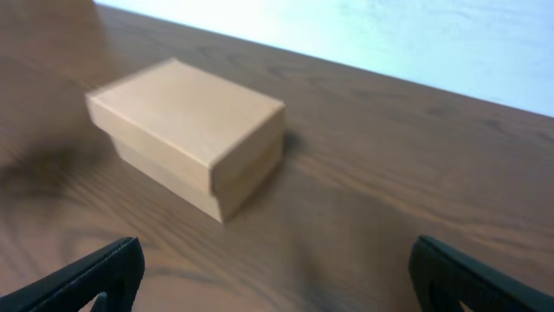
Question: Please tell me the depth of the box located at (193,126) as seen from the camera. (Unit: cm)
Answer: 29.8

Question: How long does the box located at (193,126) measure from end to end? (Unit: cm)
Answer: 22.1

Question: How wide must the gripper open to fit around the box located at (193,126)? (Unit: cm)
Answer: 15.7

